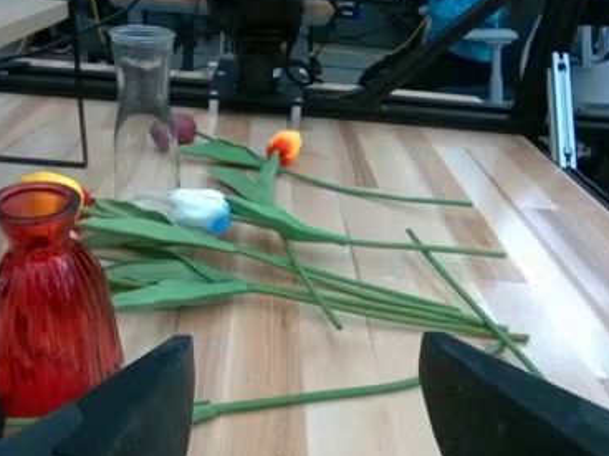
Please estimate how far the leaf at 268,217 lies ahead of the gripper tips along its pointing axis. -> 11.2 in.
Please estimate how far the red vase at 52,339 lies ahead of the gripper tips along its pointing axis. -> 4.4 in.
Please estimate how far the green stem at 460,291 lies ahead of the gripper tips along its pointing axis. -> 10.1 in.
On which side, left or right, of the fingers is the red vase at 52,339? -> Left.
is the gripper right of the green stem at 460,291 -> No.
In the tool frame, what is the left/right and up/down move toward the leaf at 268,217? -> Left 0.3 in, down 1.8 in.
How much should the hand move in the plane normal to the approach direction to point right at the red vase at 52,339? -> Left 4.0 in, down 2.2 in.
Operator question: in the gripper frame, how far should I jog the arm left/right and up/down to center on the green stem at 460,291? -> Right 5.1 in, down 3.7 in.
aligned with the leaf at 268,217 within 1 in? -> No.
